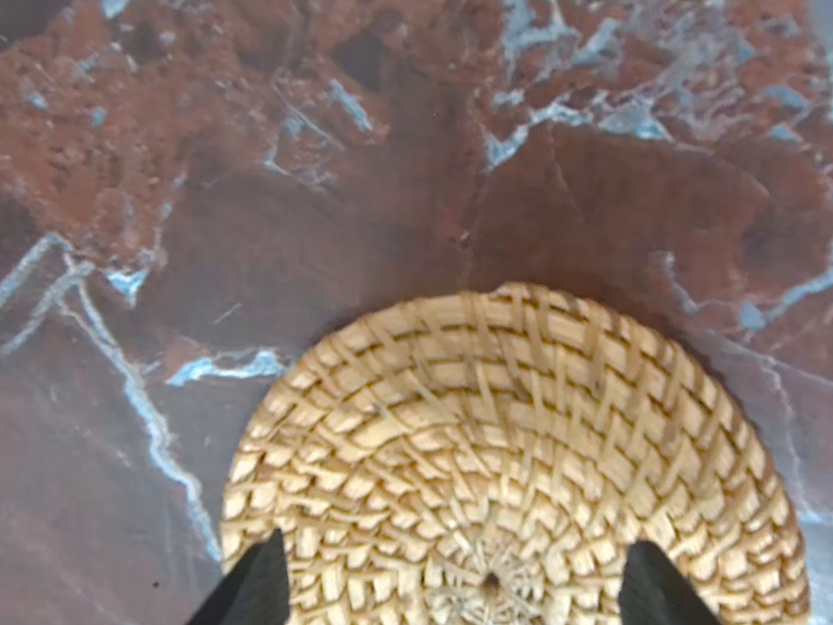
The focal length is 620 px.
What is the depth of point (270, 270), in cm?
11.3
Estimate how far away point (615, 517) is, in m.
0.107
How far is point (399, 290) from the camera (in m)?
0.110
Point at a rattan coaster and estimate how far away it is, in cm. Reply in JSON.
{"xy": [489, 436], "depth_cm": 10.8}
